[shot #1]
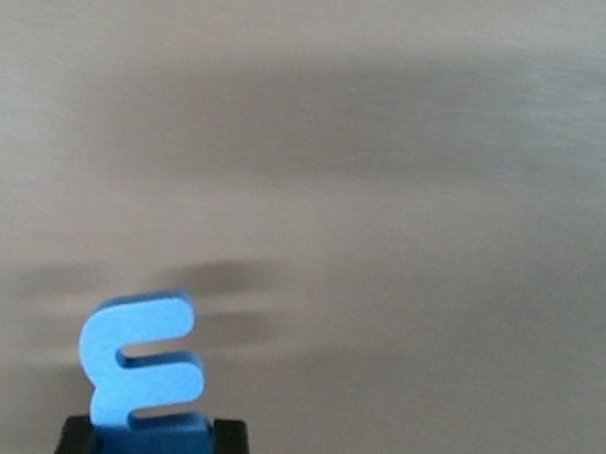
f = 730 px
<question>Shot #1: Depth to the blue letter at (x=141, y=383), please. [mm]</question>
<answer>143 mm</answer>
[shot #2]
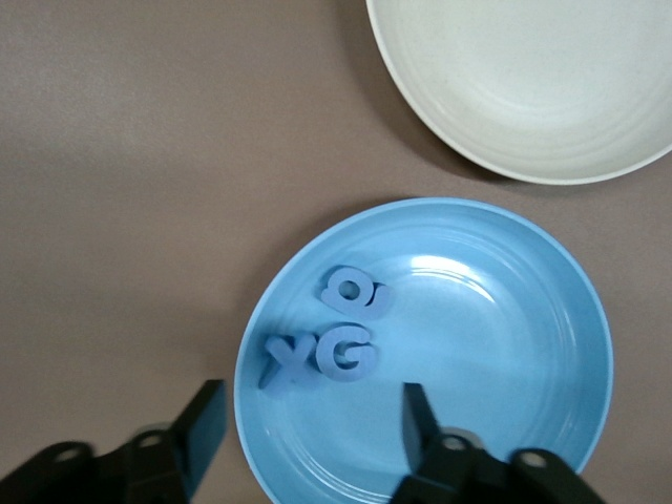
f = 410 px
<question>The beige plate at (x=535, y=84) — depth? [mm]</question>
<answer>209 mm</answer>
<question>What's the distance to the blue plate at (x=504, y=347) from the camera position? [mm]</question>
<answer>227 mm</answer>
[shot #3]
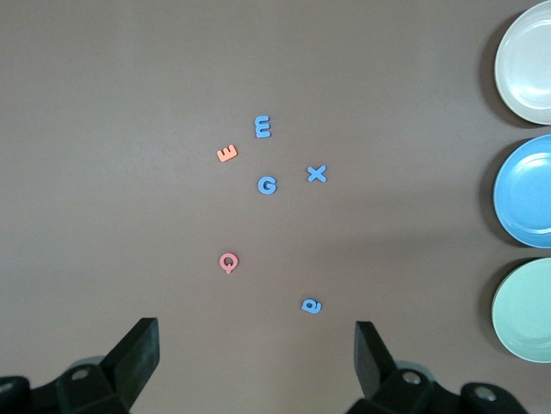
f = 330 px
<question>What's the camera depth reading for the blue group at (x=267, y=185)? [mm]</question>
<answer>602 mm</answer>
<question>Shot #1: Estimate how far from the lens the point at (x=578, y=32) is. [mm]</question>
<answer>199 mm</answer>
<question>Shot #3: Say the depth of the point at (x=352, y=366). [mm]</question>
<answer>642 mm</answer>
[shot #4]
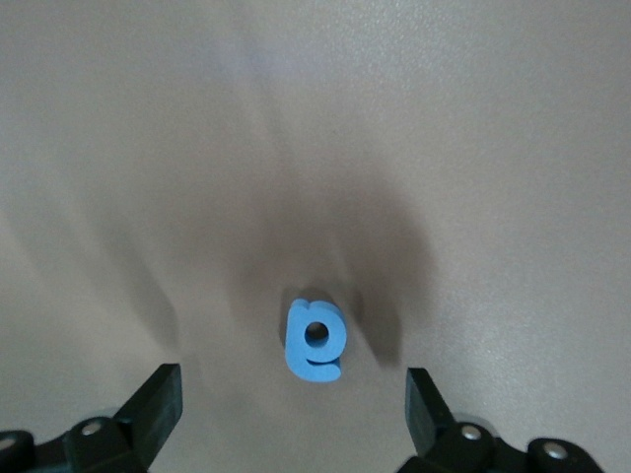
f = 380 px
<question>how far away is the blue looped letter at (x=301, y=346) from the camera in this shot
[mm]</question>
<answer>151 mm</answer>
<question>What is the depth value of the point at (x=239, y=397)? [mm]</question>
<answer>170 mm</answer>
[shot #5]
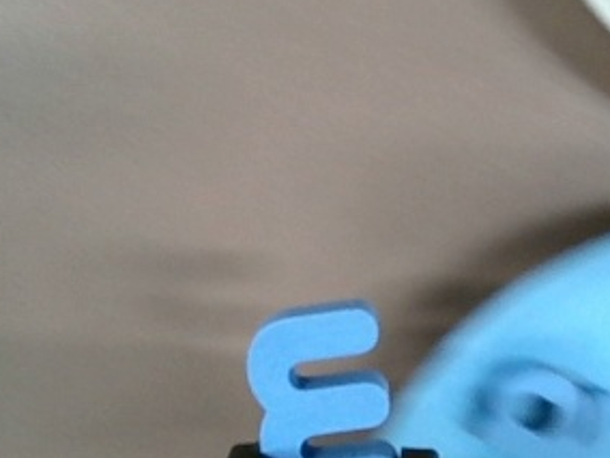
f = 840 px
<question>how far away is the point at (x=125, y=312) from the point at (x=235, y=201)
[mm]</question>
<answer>40 mm</answer>
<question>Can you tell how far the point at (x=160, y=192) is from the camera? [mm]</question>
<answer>213 mm</answer>
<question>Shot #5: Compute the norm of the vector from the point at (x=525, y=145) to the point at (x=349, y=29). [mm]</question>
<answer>53 mm</answer>
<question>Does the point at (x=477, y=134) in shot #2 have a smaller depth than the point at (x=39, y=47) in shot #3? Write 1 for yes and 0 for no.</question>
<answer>1</answer>
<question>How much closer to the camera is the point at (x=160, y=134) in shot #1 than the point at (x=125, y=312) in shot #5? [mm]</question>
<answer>36 mm</answer>
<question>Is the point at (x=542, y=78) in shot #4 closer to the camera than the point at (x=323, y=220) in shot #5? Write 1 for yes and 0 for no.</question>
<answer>1</answer>
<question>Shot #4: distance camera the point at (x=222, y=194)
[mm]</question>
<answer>146 mm</answer>
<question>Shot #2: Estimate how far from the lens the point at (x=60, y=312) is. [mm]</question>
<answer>211 mm</answer>
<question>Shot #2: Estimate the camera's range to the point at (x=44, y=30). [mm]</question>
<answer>192 mm</answer>
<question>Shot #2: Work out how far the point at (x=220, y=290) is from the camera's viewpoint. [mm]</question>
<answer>216 mm</answer>
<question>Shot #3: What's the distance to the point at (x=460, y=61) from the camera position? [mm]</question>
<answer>572 mm</answer>
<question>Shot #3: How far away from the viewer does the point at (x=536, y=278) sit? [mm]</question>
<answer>605 mm</answer>
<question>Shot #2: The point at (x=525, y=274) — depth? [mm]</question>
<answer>215 mm</answer>
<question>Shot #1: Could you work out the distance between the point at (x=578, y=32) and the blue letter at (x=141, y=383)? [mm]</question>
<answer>143 mm</answer>
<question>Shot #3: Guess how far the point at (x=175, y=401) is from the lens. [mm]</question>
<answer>660 mm</answer>
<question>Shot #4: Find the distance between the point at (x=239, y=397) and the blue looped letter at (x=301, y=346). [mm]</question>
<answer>44 mm</answer>
